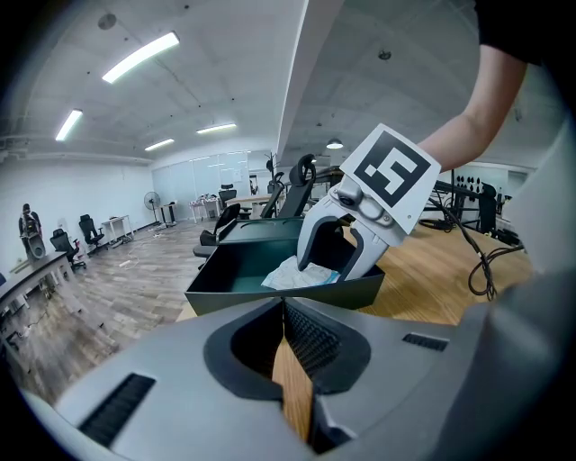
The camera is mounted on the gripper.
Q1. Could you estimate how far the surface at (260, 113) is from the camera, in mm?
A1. ~3857 millimeters

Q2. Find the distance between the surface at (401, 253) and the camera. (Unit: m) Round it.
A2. ~0.29 meters

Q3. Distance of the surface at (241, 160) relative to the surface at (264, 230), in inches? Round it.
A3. ~218 inches

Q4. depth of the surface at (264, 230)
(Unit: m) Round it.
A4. ~0.30 meters

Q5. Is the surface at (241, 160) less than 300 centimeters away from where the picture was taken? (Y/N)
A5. N

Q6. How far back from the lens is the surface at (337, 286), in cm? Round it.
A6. ~15 centimeters

